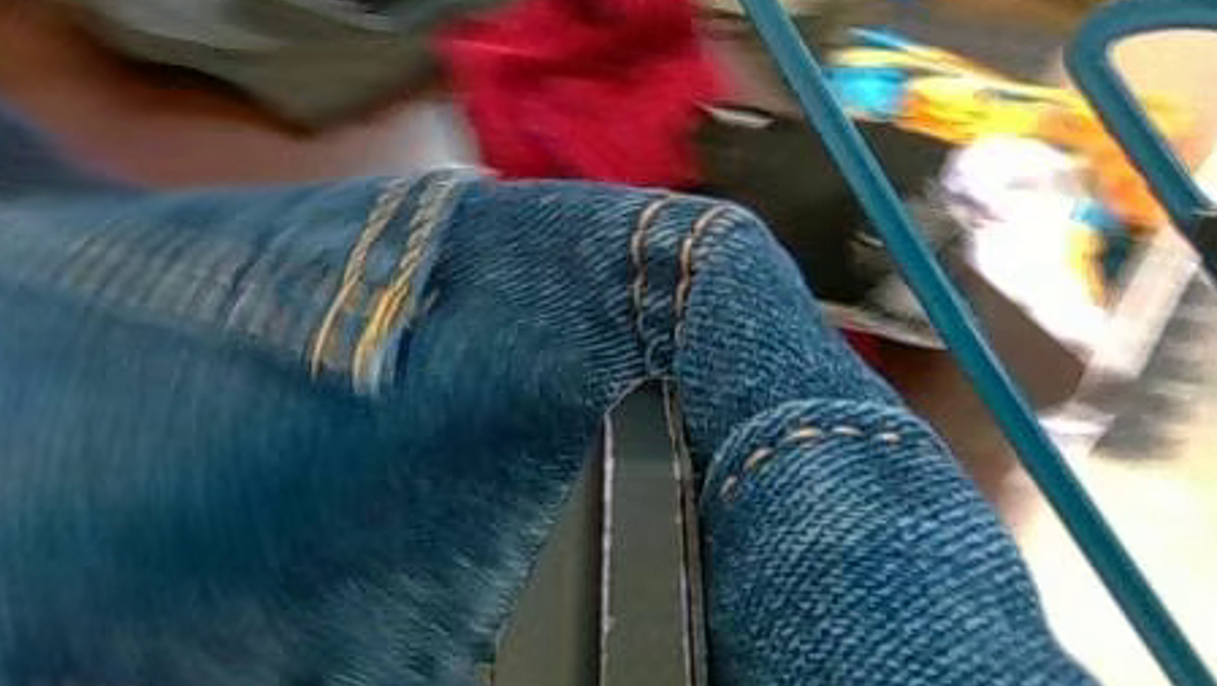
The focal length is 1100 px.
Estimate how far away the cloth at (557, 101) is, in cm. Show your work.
Actual size ≈ 13.3 cm
Edge pixels: (479, 133), (700, 43)
Apparent size = √((700 − 479)² + (133 − 43)²) = 239 px
Depth = focal length × actual size / apparent size = 1100 × 13.3 / 239 = 61.2 cm
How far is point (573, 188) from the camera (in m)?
0.131
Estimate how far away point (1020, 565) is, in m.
0.078
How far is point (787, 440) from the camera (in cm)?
8.4
